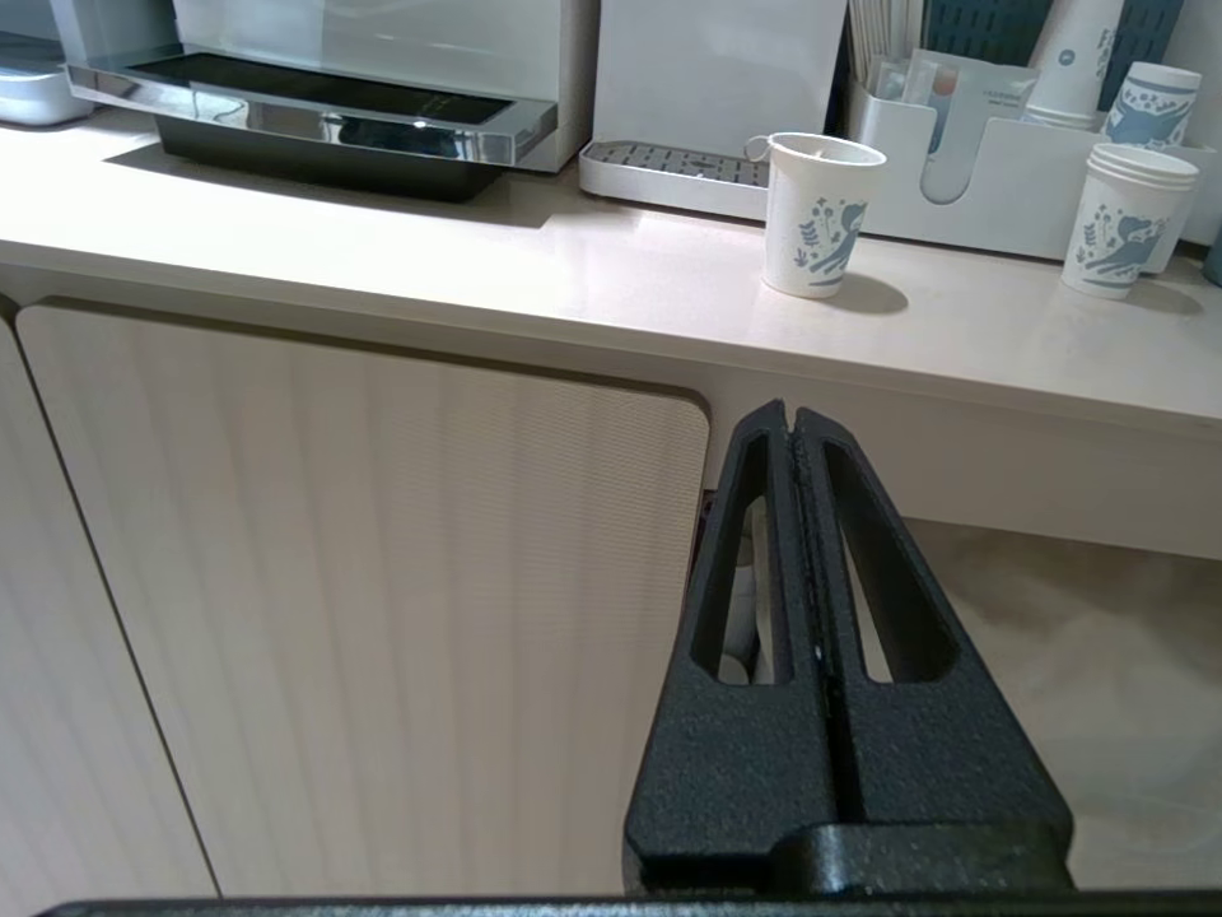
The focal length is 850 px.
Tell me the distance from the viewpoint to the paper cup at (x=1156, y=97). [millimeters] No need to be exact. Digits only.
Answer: 647
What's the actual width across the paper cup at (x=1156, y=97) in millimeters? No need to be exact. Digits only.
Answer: 55
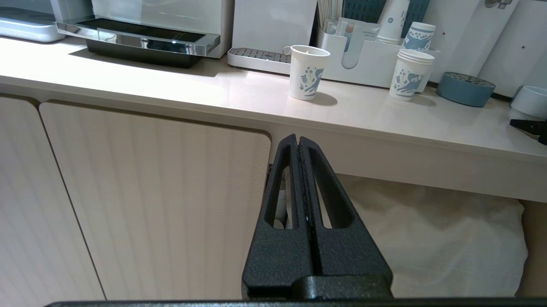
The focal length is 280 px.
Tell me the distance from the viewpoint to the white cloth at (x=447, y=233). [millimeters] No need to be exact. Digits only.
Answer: 763
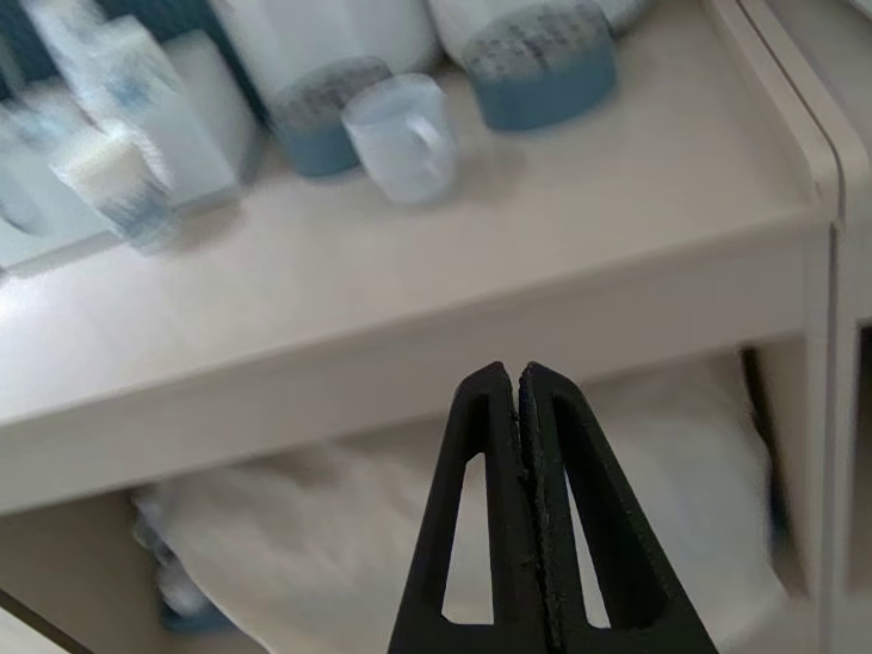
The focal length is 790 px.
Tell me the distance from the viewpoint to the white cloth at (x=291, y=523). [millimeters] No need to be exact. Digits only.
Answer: 917
